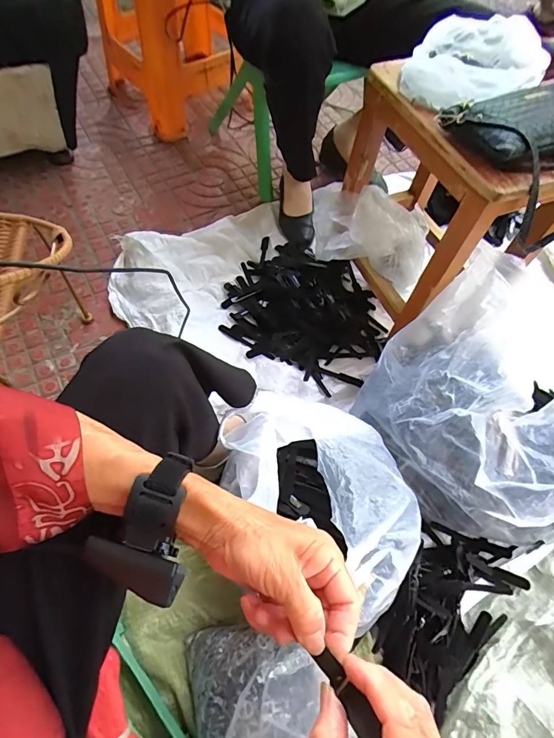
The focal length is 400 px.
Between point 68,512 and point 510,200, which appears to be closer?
point 68,512

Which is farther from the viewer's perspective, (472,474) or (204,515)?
(472,474)

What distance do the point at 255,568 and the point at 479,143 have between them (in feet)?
1.831

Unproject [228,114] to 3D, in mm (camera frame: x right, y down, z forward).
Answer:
(-130, -666, 1064)

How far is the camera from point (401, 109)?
597 millimetres

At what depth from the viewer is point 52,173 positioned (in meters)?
1.046

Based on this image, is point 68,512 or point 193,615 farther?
point 193,615

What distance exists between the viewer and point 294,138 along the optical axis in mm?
791

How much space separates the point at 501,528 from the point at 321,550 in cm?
46.0

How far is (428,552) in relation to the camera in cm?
63.6

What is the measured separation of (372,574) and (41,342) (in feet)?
2.406

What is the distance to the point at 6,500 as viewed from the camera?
25.9cm

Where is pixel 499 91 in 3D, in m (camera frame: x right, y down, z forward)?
(0.288, -0.360, 0.544)

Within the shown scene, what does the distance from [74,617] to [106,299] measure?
67.2cm

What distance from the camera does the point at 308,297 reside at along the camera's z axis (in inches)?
33.41

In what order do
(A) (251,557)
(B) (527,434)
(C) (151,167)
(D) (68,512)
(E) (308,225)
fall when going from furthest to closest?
(C) (151,167)
(E) (308,225)
(B) (527,434)
(D) (68,512)
(A) (251,557)

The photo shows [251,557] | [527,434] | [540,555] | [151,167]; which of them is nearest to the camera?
[251,557]

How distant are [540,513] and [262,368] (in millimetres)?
495

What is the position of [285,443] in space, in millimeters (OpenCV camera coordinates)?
(10, 102, 538)

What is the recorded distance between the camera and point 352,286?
35.19 inches

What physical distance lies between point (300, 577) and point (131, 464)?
0.132m

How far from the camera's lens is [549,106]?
20.08 inches

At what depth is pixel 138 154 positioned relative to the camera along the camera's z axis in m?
1.127
